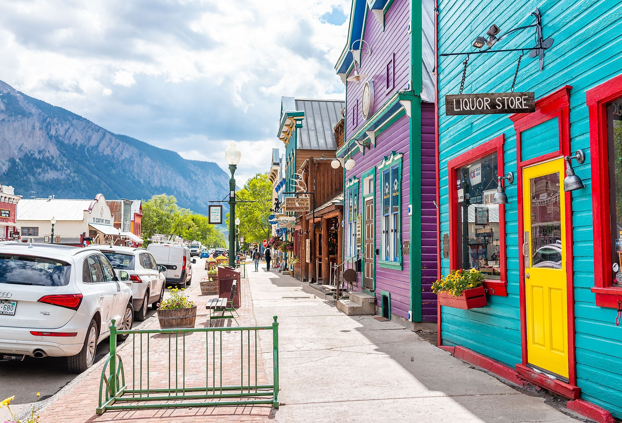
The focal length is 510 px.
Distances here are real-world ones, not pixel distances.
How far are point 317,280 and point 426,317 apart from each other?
13075 millimetres

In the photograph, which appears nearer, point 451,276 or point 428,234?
point 451,276

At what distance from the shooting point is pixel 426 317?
1016 centimetres

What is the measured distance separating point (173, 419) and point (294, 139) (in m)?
27.3

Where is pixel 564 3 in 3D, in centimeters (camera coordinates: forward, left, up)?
(558, -277, 227)

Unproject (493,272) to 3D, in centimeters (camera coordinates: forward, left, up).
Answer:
(716, -256, -85)

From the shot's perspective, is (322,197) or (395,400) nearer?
(395,400)

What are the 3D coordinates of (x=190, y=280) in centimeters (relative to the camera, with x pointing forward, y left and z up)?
(2517, 591, -338)

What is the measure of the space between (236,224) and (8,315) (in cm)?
4145

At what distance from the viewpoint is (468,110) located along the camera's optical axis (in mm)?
5996

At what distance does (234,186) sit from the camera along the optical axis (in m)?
13.1

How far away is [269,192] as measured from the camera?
57.3 metres

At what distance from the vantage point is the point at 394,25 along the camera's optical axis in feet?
38.8

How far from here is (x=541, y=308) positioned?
5875mm

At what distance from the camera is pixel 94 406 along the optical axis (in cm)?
538

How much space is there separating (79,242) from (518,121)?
6285 centimetres

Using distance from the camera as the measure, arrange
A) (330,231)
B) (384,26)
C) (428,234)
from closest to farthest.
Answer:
1. (428,234)
2. (384,26)
3. (330,231)

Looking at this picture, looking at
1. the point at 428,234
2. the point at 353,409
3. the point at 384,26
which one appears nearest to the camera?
the point at 353,409

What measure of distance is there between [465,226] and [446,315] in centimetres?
161

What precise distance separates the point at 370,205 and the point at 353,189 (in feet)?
7.59

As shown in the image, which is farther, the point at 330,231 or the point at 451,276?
the point at 330,231

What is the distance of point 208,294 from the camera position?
18.1 m

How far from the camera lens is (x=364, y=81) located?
48.9 feet
